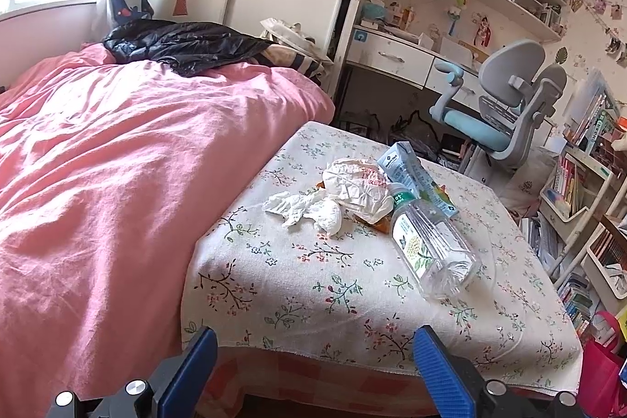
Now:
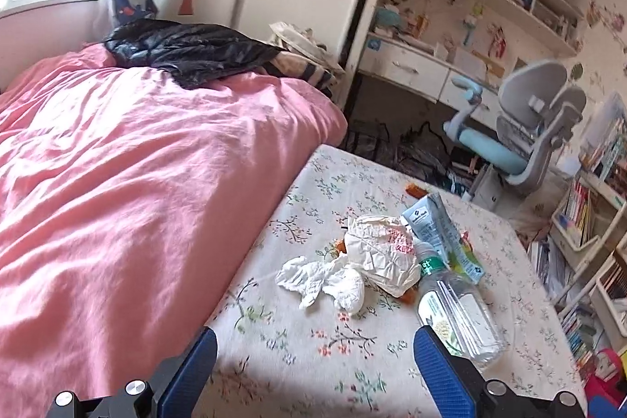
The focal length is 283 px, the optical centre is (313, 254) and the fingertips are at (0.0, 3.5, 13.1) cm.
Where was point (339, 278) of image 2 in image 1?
[318, 207]
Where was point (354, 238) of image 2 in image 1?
[330, 174]
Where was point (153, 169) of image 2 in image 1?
[159, 127]
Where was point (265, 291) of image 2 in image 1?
[252, 215]
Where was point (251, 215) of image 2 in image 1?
[243, 165]
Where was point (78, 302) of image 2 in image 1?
[92, 212]
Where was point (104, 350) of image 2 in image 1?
[109, 245]
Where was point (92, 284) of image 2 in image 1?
[105, 198]
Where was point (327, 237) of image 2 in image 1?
[310, 183]
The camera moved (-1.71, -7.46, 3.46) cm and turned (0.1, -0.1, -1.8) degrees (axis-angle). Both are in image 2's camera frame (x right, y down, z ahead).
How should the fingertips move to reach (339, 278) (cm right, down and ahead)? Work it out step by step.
In image 1: (318, 207)
Lens distortion: small
Without the rotation = (318, 207) rotated by (-0.1, 0.1, 1.8) degrees = (320, 208)
Disparity in y = 208 - 278 = -70 px
Pixels from centre = 208 - 254 = -46 px
Depth = (focal length · move down - pixels from centre · move ahead) / disparity = (283 · (-7.46) - (-46) · 3.46) / (-70) = (-2111.18 - (-159.16)) / (-70) = -1952.02 / (-70) = 27.9 cm
Right of the camera = (x - centre x) · depth / focal length = (339 - 313) · 27.9 / 283 = 2.6 cm
Down from the camera = (y - centre y) · depth / focal length = (278 - 254) · 27.9 / 283 = 2.4 cm
From the fingertips = (right, down, depth) - fingertips = (2.6, 2.4, 27.9) - (0.0, 3.5, 13.1) = (2.6, -1.1, 14.8) cm
Would the fingertips close on that exact spot? no
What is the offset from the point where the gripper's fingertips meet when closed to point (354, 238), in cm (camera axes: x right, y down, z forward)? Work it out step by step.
In image 1: (330, 174)
Lens distortion: small
Without the rotation = (330, 174) rotated by (-0.1, 0.1, 1.8) degrees = (333, 175)
Disparity in y = 175 - 238 = -63 px
Pixels from centre = 175 - 254 = -79 px
Depth = (focal length · move down - pixels from centre · move ahead) / disparity = (283 · (-7.46) - (-79) · 3.46) / (-63) = (-2111.18 - (-273.34)) / (-63) = -1837.84 / (-63) = 29.2 cm
Right of the camera = (x - centre x) · depth / focal length = (354 - 313) · 29.2 / 283 = 4.2 cm
Down from the camera = (y - centre y) · depth / focal length = (238 - 254) · 29.2 / 283 = -1.7 cm
From the fingertips = (right, down, depth) - fingertips = (4.2, -1.7, 29.2) - (0.0, 3.5, 13.1) = (4.2, -5.2, 16.1) cm
Would the fingertips close on that exact spot? no
